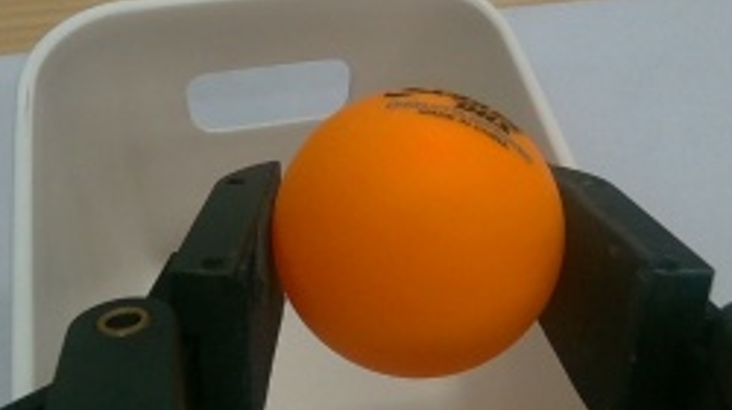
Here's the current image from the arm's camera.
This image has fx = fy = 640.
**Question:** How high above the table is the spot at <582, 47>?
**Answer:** 0.000 m

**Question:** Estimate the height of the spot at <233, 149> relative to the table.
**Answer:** 0.052 m

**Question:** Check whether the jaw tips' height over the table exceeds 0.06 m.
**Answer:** yes

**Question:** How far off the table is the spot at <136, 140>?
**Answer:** 0.063 m

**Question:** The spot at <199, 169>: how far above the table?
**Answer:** 0.046 m

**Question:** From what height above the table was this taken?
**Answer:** 0.195 m

